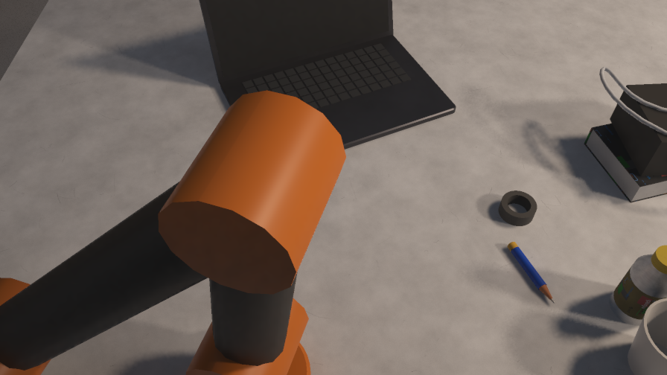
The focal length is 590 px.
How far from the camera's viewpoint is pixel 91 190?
33.36 inches

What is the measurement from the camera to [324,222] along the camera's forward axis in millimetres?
810

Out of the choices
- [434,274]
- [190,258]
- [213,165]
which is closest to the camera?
[213,165]

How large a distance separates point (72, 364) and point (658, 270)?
66.9 cm

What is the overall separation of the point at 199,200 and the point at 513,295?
1.730 feet

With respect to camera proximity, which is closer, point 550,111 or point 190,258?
point 190,258

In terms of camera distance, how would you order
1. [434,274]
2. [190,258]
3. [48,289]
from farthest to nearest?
[434,274] > [48,289] > [190,258]

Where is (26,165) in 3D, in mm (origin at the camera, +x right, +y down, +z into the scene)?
(-460, -33, 878)

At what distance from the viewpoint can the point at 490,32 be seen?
1.100 metres

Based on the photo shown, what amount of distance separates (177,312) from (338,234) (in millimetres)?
231

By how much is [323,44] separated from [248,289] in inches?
28.33

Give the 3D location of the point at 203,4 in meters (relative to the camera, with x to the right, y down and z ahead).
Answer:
(-0.201, -0.283, 0.907)

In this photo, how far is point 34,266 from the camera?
763 mm

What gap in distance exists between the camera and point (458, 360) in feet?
2.234

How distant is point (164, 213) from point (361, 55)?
2.455 ft

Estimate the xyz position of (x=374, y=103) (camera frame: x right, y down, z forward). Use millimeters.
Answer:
(66, -136, 952)

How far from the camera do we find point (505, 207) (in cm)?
80.4

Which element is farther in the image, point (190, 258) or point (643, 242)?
point (643, 242)

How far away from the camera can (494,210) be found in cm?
82.5

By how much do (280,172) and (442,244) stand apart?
48.4 cm

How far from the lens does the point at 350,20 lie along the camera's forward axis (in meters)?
1.025

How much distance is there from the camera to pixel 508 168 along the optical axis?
2.876ft
